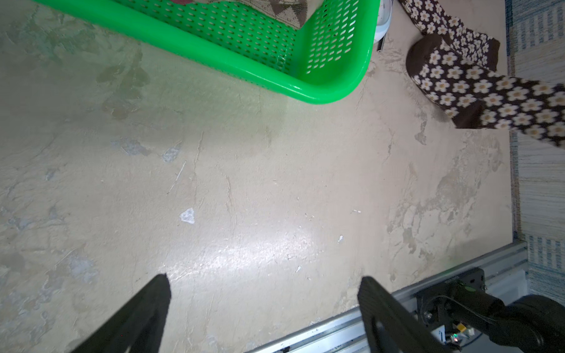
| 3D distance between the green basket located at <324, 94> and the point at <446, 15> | 414 millimeters |
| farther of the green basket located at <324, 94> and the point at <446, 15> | The point at <446, 15> |
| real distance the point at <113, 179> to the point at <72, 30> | 143 millimeters |
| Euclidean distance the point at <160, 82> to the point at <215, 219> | 160 millimeters |
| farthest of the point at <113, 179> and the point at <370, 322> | The point at <113, 179> |
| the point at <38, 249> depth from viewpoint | 188 millimeters |
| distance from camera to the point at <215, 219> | 252 millimeters |
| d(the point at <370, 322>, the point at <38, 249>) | 285 millimeters |
